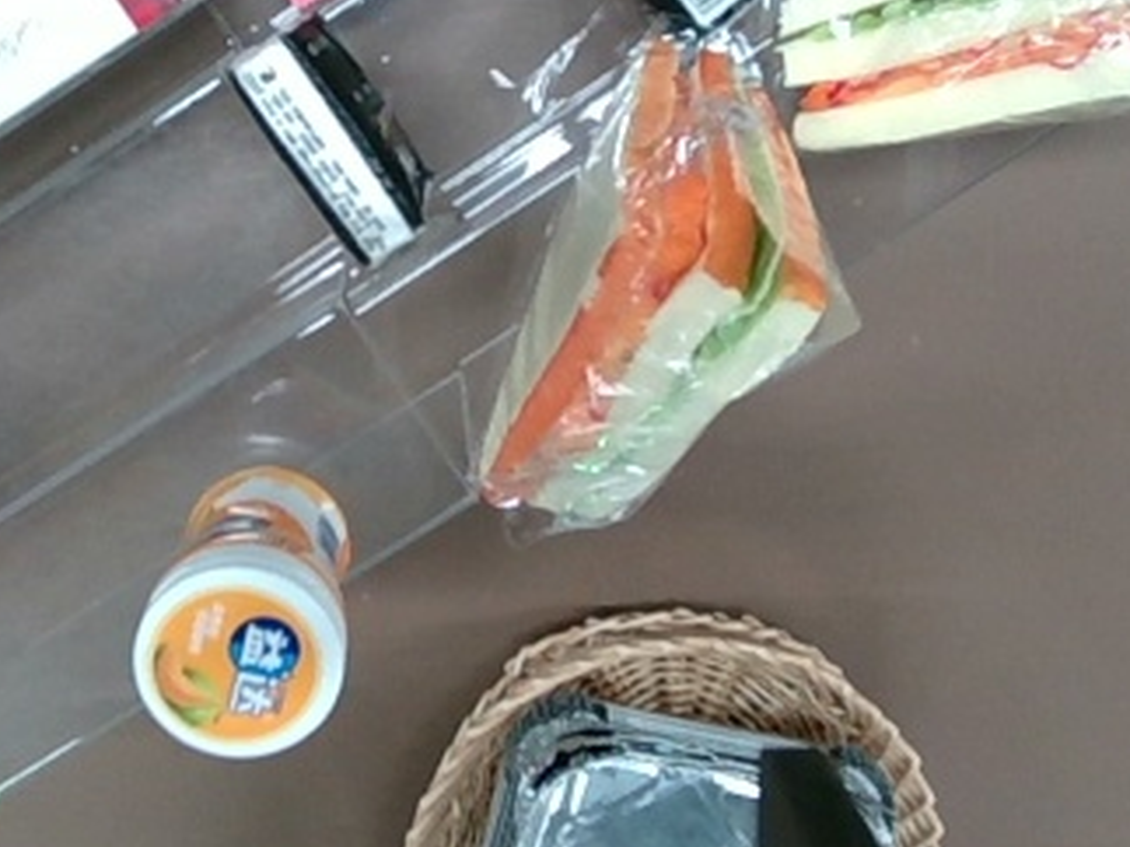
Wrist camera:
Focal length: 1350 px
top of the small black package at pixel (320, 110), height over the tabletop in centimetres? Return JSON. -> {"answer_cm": 14.4}
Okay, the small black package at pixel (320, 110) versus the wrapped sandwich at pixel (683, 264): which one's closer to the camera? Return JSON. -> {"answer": "wrapped sandwich"}
